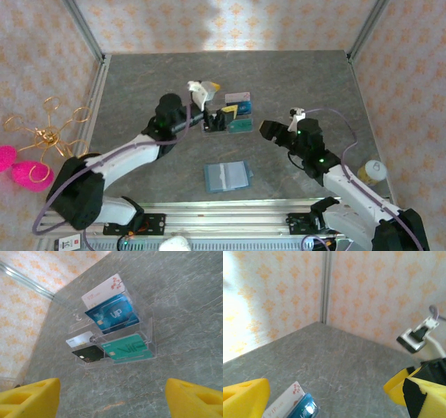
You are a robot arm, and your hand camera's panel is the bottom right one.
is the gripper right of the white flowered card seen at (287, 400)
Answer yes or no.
Yes.
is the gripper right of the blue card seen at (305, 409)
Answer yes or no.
Yes.
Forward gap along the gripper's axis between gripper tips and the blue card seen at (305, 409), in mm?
109 millimeters.
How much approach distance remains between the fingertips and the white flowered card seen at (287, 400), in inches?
4.3 inches.
